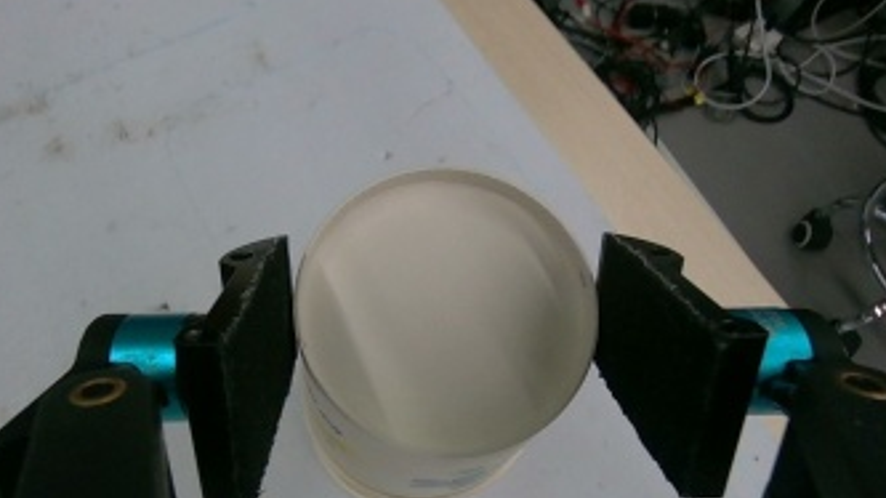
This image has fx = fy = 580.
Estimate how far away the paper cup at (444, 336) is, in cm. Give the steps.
Actual span ~ 5.5 cm
Endpoints: (301, 354), (596, 318)
Span in the image = sqrt((596 - 301)**2 + (354 - 318)**2) = 297 px
Distance = focal length * actual span / span in the image = 580 * 5.5 / 297 = 10.7 cm
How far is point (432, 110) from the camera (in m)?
0.363
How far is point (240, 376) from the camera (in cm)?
8.2
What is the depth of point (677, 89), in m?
1.178
